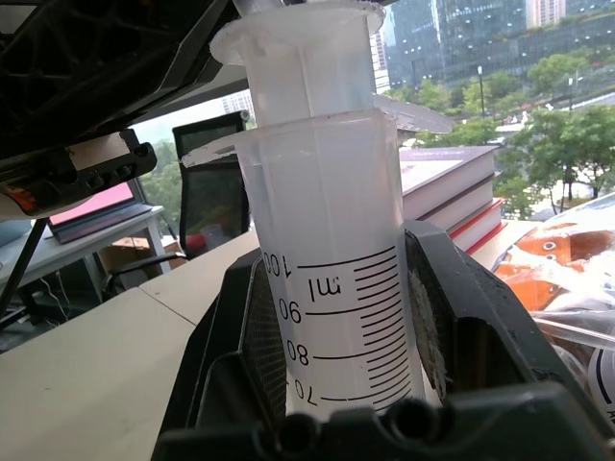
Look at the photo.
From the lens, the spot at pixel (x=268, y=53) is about seven centimetres away.
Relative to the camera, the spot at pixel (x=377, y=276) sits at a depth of eight centimetres.
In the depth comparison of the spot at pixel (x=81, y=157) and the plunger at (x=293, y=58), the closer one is the plunger at (x=293, y=58).
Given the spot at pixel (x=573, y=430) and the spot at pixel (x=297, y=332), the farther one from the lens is the spot at pixel (x=297, y=332).
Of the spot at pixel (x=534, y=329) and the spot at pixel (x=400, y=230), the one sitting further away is the spot at pixel (x=400, y=230).
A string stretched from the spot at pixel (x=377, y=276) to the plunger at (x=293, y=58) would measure five centimetres.
